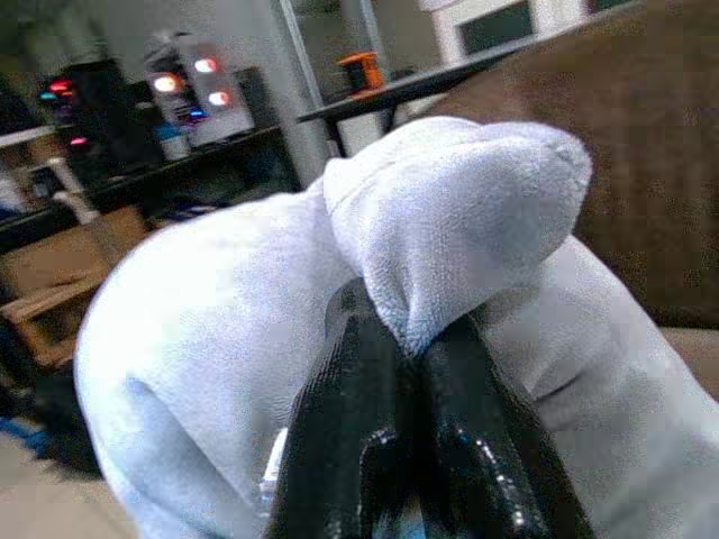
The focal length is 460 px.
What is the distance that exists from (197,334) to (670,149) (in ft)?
1.668

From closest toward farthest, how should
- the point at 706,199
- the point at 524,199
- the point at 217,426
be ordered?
the point at 524,199 < the point at 217,426 < the point at 706,199

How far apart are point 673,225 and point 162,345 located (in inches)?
19.96

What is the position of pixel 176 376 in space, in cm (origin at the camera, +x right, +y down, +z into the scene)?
(-3.9, 2.3, 9.4)

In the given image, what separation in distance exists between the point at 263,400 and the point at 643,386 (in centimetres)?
9.3

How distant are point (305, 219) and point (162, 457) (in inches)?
2.66

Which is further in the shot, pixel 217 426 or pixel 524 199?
pixel 217 426

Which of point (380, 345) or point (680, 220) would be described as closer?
point (380, 345)

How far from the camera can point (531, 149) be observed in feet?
0.216

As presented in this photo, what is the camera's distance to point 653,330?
0.408ft

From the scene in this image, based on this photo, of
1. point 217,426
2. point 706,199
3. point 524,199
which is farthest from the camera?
point 706,199

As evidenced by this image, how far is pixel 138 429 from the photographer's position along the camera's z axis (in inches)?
3.92

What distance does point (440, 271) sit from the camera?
0.225 feet

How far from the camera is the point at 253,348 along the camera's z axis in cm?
9.7

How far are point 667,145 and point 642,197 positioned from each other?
0.178 feet

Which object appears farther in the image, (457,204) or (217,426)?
(217,426)

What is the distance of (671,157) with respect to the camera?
448mm

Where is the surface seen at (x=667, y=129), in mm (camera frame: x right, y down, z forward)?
(307, -139, 451)

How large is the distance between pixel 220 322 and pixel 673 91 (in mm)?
526

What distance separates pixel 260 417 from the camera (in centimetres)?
9.2

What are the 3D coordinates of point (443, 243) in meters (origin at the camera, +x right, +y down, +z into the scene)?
(0.012, -0.004, 0.068)

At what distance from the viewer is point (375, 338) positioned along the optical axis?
68 millimetres

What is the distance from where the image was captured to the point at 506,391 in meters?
0.062
